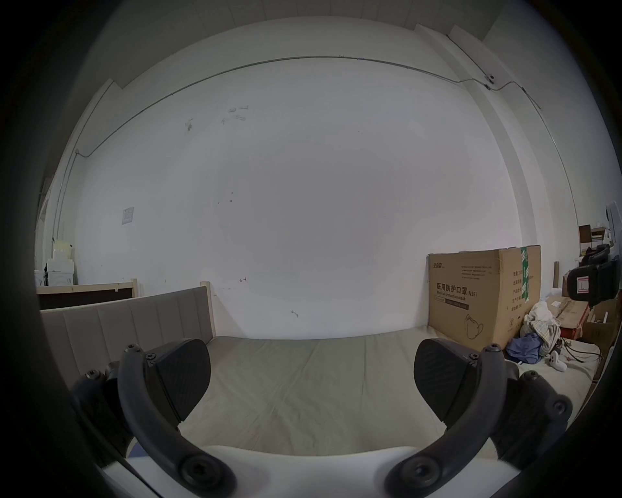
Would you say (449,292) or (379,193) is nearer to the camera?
(449,292)

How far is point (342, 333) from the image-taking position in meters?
1.096

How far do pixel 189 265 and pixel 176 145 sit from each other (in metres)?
1.165

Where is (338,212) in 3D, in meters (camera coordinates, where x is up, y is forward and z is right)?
(0.236, 1.152, 0.173)

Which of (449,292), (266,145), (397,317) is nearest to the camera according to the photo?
(449,292)

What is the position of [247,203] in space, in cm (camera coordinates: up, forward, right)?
(31.2, 117.6, -43.2)

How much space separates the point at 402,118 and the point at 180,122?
212.6cm

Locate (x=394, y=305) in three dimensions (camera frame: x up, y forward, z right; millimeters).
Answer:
(-371, 1099, 548)

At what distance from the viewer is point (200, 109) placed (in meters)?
1.265

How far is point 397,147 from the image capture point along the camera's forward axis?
1169 millimetres

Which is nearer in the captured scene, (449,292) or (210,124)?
(449,292)

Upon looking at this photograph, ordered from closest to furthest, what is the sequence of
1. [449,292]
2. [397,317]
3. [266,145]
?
[449,292], [397,317], [266,145]

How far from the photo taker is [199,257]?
45.71 inches

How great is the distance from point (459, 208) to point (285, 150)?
1420 millimetres

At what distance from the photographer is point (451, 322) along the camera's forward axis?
0.811 metres

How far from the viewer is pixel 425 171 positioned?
1.149 metres

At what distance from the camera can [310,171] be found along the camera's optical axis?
3.859 feet

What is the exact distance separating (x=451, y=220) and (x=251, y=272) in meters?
1.492

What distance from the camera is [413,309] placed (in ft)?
3.583

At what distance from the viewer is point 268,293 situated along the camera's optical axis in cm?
113.2

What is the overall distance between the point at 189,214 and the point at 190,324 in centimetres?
81.7

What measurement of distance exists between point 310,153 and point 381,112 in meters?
0.759
